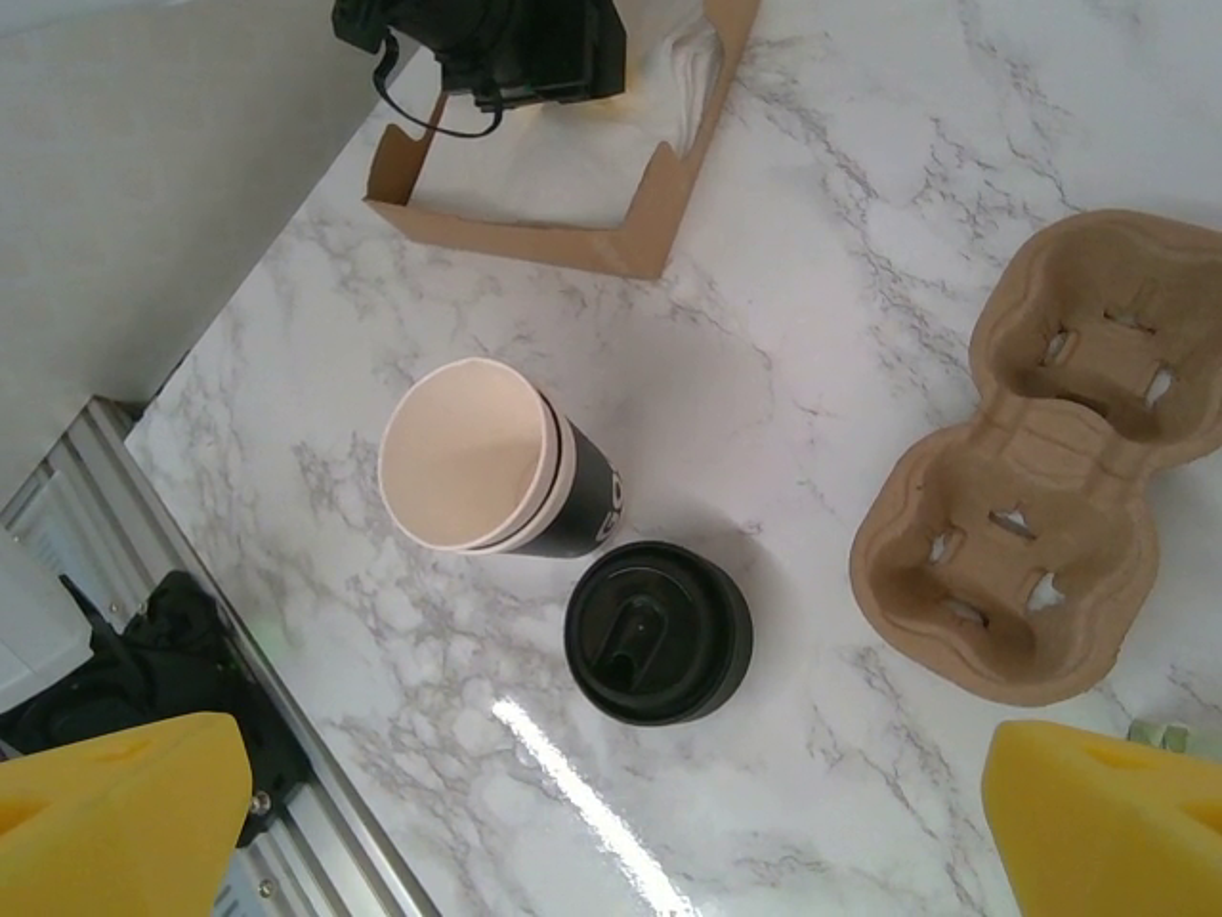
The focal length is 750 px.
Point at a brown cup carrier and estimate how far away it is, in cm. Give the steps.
Location: (1003, 564)
Opposite edges: (946, 677), (1173, 222)
Size in the image = √((1173 − 946)² + (677 − 222)²) = 508 px
Actual size ≈ 21.4 cm
Depth = focal length × actual size / size in the image = 750 × 21.4 / 508 = 31.6 cm
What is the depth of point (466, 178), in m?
0.52
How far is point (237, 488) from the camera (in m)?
0.56
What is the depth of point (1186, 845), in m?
0.06
